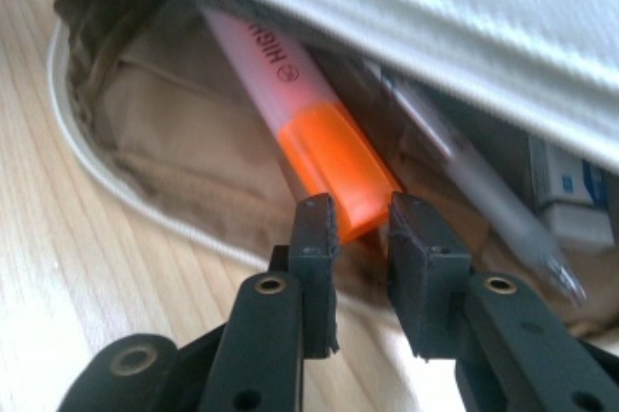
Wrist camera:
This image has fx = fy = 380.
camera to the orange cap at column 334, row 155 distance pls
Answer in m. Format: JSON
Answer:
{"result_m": 0.096}
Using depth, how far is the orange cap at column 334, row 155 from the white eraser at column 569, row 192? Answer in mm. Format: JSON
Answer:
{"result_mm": 75}
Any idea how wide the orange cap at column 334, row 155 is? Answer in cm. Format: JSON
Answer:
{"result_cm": 2.0}
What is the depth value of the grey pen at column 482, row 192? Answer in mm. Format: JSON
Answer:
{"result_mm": 115}
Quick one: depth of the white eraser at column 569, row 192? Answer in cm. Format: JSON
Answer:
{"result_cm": 11.5}
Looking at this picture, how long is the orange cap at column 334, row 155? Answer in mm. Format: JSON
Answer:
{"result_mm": 36}
